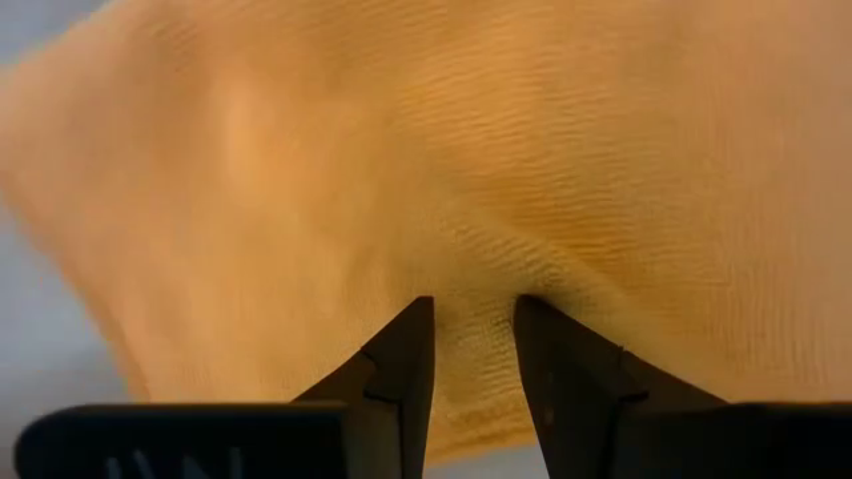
Prompt: Say the depth of the towel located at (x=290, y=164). I need it in mm. No need to be exact.
Response: Close to 113 mm.

Prompt: I need to line up with the towel. How far sideways in mm? No need to be exact.
Response: Looks like 46 mm to the left.

Prompt: From what the wrist cam shows, up or down to be dead-on the towel?
Response: Camera frame says up.

